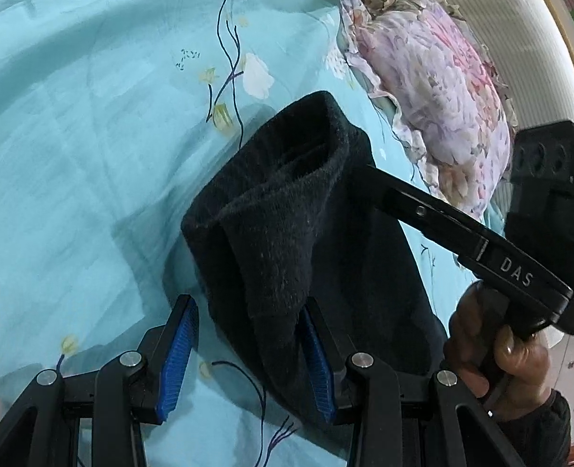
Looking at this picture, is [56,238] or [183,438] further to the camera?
[183,438]

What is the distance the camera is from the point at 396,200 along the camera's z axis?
0.465ft

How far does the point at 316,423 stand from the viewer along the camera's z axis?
0.453ft

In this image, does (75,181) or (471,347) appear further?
(471,347)

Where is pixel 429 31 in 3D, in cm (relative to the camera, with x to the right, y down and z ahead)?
(21.1, -27.4, 30.4)

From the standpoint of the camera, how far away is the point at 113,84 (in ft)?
0.283

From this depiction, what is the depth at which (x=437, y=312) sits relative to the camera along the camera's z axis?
1.038ft

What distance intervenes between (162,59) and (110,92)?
0.033 m

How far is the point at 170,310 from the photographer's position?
0.328ft

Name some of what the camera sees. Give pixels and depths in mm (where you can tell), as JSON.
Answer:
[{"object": "pink floral pillow", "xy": [434, 98], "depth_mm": 327}, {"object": "turquoise floral bedsheet", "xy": [38, 122], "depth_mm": 64}, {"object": "black pants", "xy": [300, 241], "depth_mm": 96}, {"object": "padded headboard", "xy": [505, 3]}]

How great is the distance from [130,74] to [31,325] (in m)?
0.099

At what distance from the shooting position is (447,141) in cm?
35.6

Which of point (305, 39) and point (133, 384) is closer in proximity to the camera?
point (133, 384)

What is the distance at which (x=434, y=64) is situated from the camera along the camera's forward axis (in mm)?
311

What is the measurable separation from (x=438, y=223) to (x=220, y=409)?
0.429ft

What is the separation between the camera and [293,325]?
0.327 feet

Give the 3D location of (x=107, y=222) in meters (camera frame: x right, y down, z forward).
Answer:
(-0.060, -0.004, 0.085)

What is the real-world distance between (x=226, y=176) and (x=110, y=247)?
0.053 metres
